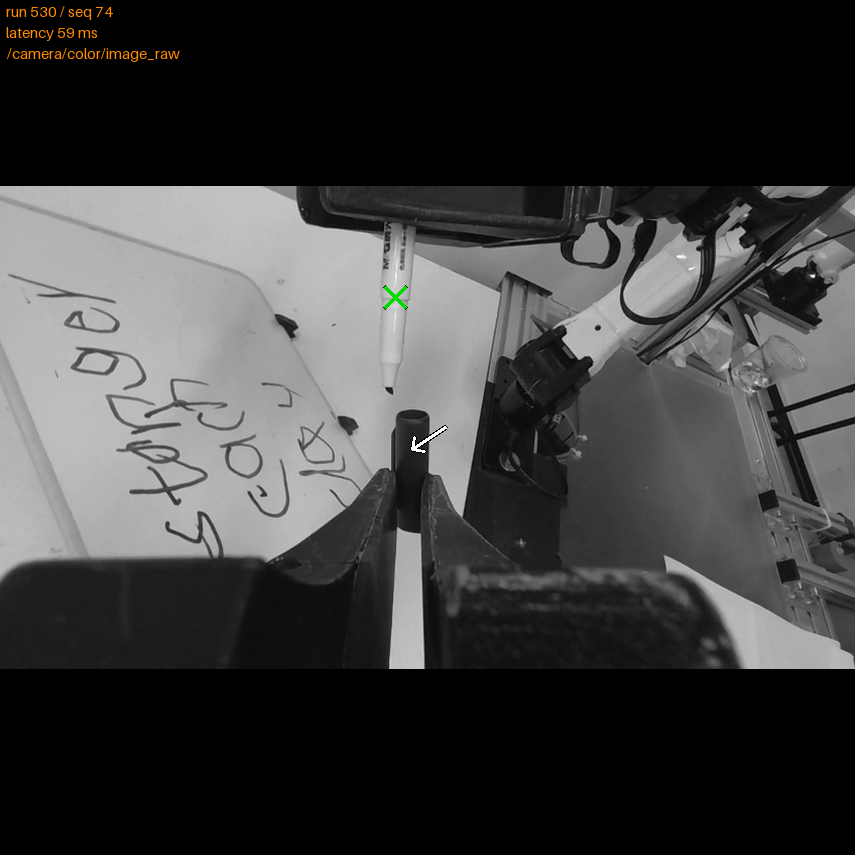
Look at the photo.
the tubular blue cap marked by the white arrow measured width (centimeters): 1
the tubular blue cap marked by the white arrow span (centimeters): 4
